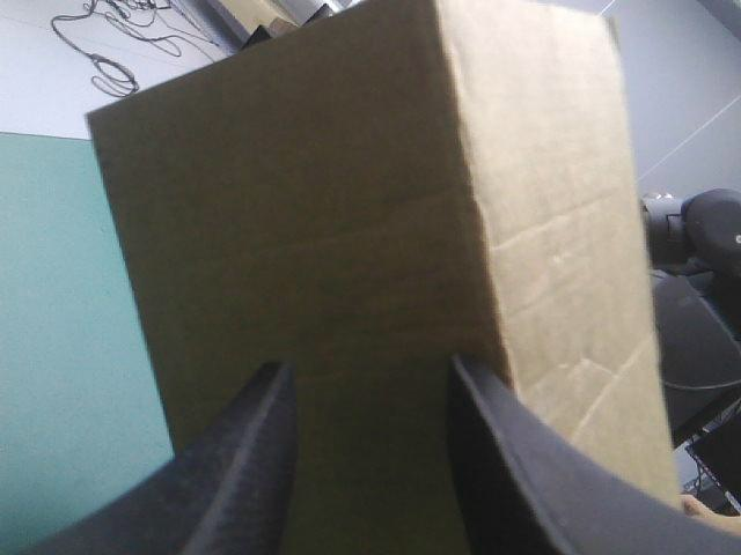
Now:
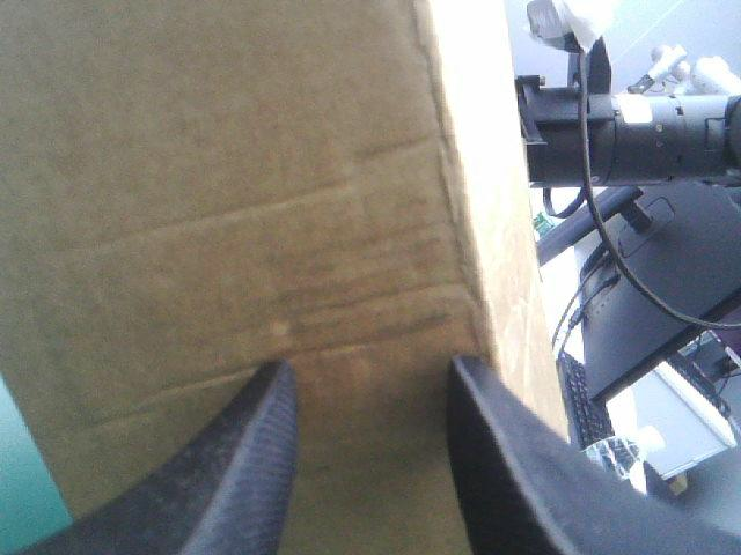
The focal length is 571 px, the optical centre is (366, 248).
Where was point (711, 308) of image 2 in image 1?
[697, 413]
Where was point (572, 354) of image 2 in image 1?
hidden
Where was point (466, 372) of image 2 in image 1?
on the gripper
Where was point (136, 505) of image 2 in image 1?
on the gripper
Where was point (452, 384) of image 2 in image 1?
on the gripper
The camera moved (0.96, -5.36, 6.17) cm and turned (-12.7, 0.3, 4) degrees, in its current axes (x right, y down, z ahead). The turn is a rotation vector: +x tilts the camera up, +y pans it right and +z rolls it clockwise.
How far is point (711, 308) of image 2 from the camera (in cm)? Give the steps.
In image 1: (697, 413)
Lens distortion: small
Corrected for the turn = (697, 413) rotated by (12.7, -0.3, -4) degrees = (688, 260)
Shift in y = 260 - 308 = -48 px
Pixels from centre = 260 - 248 = 12 px
Depth = (focal length × move down - pixels from centre × move ahead) / shift = (571 × (-5.36) - 12 × 6.17) / (-48) = (-3060.56 - 74.04) / (-48) = -3134.6 / (-48) = 65.3 cm
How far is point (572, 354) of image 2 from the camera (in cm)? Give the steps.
In image 1: hidden, so can't triangulate
Depth by eye ≈ 104.2 cm
